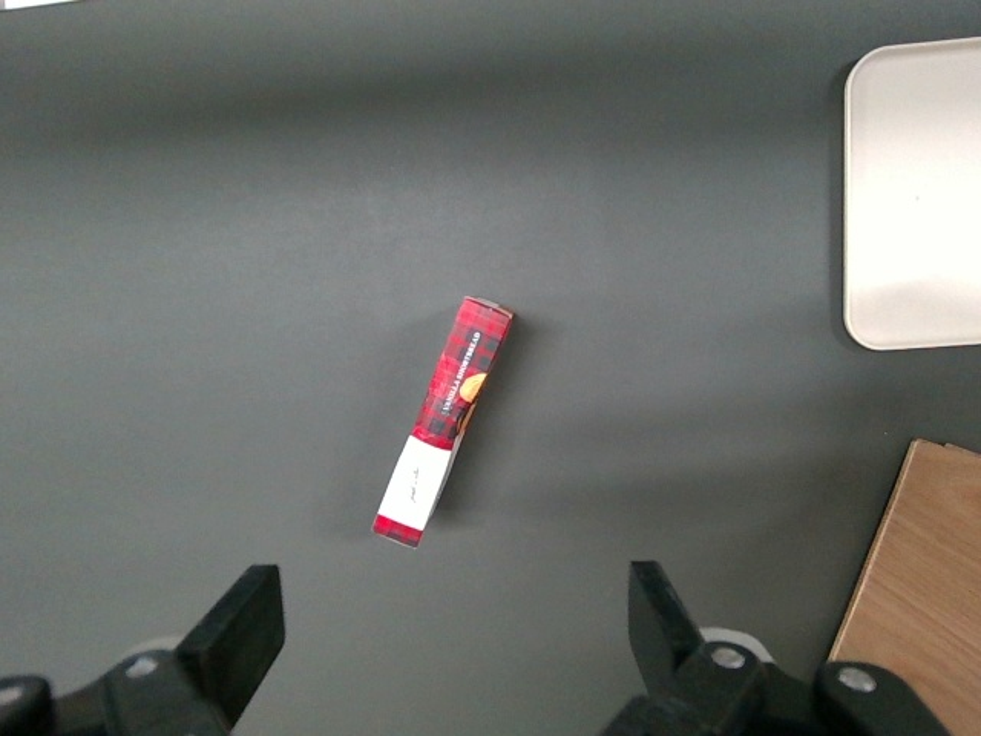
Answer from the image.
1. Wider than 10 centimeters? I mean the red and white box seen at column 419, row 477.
No
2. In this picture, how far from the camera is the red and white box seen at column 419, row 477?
Approximately 49.0 centimeters
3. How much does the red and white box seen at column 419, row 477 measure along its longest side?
Approximately 21.1 centimeters
